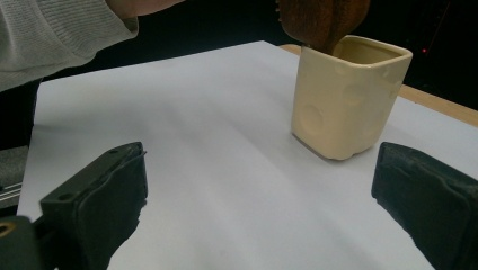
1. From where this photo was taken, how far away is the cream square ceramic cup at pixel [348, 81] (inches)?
8.1
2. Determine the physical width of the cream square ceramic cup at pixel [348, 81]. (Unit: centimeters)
9.7
